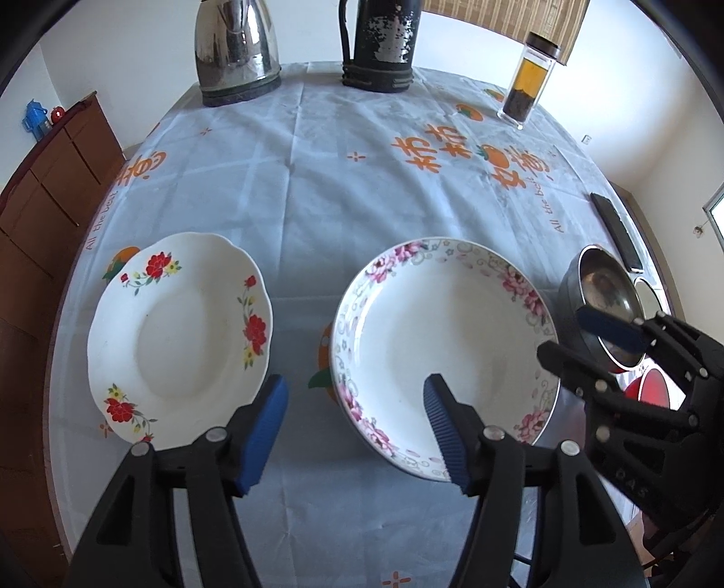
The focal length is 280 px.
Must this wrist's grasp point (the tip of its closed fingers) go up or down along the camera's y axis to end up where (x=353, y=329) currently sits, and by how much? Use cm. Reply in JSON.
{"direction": "up", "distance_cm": 2.1}

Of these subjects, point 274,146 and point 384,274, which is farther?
point 274,146

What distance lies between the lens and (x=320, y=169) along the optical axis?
28.0cm

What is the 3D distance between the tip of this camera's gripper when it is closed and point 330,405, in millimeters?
68

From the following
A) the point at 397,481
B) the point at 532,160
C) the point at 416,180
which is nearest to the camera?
the point at 397,481

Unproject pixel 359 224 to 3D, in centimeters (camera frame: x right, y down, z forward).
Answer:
(0.5, -8.0, 25.0)

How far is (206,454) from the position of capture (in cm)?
6.3

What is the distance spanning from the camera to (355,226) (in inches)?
9.81

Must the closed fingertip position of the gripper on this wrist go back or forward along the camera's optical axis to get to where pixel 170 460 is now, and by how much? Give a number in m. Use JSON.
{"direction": "back", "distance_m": 0.069}

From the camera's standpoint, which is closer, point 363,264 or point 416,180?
point 363,264

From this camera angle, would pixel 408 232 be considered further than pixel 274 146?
No

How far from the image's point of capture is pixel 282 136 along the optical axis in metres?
0.305

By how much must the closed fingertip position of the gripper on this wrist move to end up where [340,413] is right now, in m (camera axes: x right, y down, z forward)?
(-0.009, 0.039, 0.056)

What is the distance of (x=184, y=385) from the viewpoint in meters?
0.179

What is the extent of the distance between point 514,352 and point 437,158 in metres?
0.253

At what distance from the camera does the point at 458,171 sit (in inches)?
11.74

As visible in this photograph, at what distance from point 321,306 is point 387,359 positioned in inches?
2.57

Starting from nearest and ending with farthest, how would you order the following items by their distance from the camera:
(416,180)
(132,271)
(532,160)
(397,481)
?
(397,481) → (132,271) → (416,180) → (532,160)

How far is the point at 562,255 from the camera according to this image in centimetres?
26.3

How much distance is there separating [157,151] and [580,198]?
2.281ft

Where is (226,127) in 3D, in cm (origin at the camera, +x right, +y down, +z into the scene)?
(-19.2, -27.3, 31.8)

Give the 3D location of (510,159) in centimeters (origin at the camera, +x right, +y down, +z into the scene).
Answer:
(24.0, -22.9, 33.0)

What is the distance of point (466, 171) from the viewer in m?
0.301

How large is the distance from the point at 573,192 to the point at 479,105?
26.3 cm

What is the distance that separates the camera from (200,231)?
0.239 metres

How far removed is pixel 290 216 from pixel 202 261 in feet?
0.308
